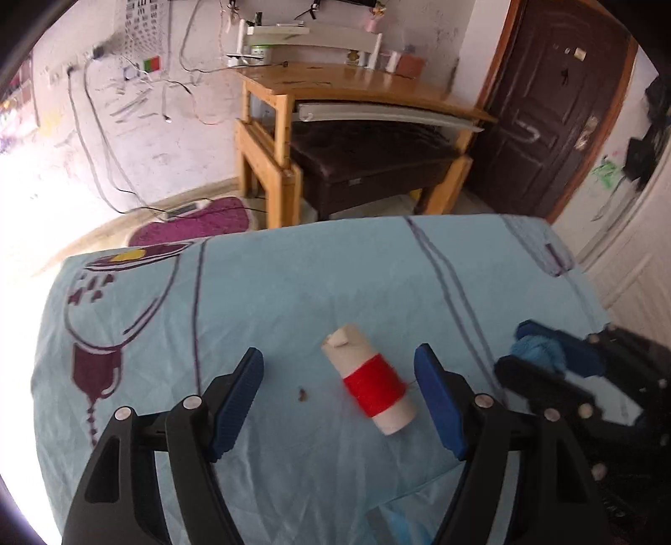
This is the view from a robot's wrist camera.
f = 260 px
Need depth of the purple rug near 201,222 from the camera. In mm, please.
About 997 millimeters.
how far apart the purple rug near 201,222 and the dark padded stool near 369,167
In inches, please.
It's about 29 inches.
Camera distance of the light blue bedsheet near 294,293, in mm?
About 142 millimeters from the camera.
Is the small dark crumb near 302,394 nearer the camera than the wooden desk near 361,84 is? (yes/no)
Yes.
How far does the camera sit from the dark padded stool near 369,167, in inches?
It's about 33 inches away.
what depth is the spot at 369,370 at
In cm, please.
It's roughly 11 centimeters from the lens.
